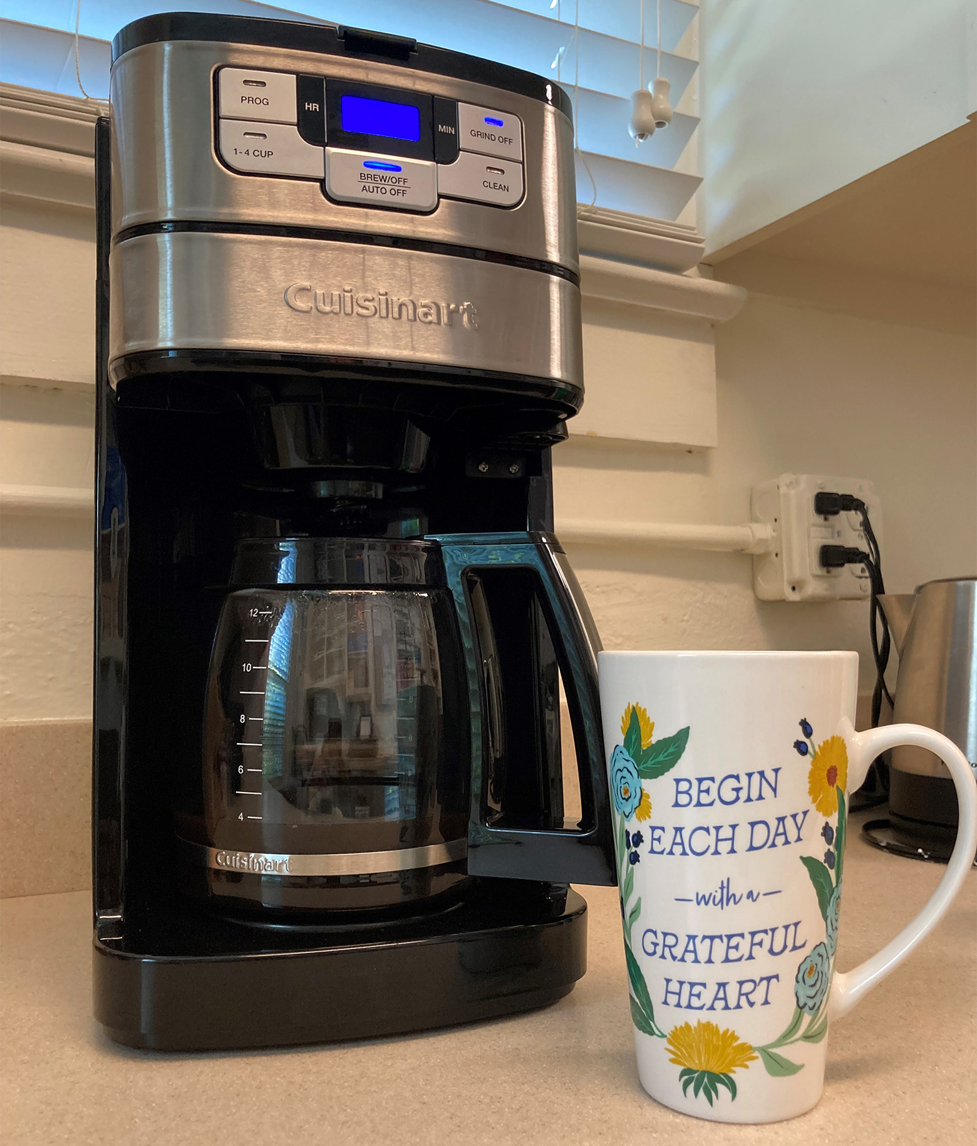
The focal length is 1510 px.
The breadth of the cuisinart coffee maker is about 20.2 centimetres.
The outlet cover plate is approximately 9.4 centimetres in width.
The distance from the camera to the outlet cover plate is 107.7 centimetres.
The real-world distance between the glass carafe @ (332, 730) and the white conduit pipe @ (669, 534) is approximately 42.7 centimetres.
